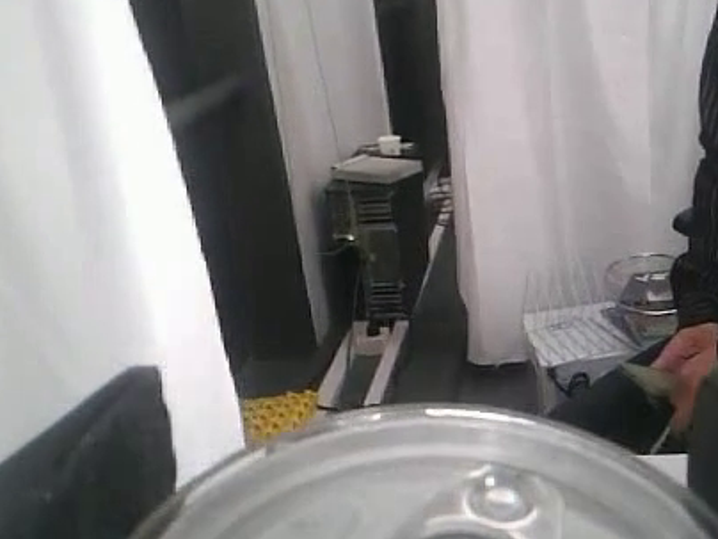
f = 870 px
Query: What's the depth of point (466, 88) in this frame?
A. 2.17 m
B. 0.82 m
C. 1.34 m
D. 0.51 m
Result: A. 2.17 m
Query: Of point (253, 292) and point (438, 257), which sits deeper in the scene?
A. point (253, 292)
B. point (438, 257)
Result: B. point (438, 257)
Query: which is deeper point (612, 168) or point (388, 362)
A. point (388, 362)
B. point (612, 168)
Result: A. point (388, 362)
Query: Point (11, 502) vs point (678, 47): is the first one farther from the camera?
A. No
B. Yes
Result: A. No
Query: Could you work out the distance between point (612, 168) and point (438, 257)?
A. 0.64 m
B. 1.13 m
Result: B. 1.13 m
